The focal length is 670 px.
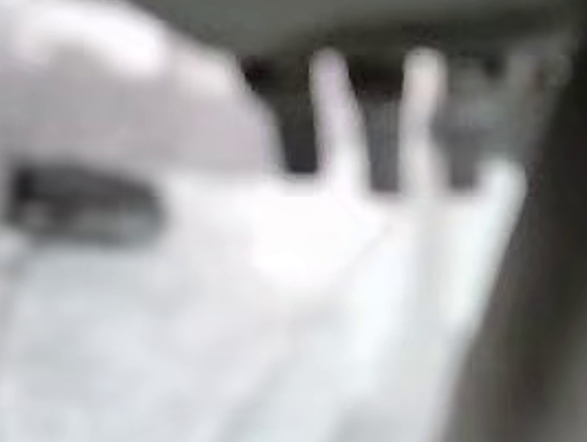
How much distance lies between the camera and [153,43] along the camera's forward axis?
0.592 m

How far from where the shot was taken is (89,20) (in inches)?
22.99

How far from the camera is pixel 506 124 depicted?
6.14 inches

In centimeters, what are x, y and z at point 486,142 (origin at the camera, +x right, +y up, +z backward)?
(4.7, 1.9, -15.8)

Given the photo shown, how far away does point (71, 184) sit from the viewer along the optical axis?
55.8 cm

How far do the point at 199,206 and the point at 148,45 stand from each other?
0.136m

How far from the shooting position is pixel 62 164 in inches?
22.52

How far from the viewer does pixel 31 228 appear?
1.815 feet

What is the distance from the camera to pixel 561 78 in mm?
64

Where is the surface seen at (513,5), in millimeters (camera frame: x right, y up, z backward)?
(20, 19, -59)

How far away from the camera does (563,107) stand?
62 mm

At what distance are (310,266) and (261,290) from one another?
0.048 metres

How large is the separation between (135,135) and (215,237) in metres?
0.103

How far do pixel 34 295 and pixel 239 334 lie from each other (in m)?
0.160

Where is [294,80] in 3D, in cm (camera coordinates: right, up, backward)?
(0.1, 3.0, -15.0)

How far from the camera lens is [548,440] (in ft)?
0.206
